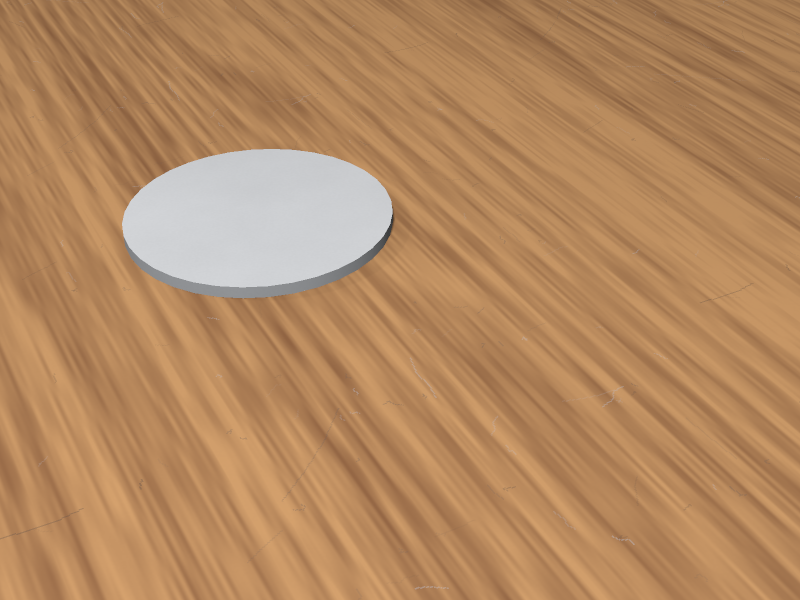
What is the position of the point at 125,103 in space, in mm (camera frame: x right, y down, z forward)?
(-108, -77, 498)

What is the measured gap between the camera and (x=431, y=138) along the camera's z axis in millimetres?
471

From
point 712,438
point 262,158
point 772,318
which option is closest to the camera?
point 712,438

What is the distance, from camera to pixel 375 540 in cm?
30.1

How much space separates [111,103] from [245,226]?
0.119 meters

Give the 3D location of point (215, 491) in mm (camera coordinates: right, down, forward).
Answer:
(-46, 48, 315)

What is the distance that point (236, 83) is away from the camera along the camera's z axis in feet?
1.679

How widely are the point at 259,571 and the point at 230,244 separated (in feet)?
0.453

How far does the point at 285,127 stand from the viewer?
0.479 meters

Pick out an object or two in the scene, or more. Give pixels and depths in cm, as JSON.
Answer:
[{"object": "coaster", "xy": [257, 223], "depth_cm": 41.4}]

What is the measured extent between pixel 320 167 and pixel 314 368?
11.0cm

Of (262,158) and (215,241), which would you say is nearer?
(215,241)

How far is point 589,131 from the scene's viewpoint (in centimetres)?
47.4

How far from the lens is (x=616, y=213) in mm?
425

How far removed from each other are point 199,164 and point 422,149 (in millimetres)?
81

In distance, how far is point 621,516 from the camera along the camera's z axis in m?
0.307

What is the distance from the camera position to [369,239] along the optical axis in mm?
405

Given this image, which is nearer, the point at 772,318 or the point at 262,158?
the point at 772,318
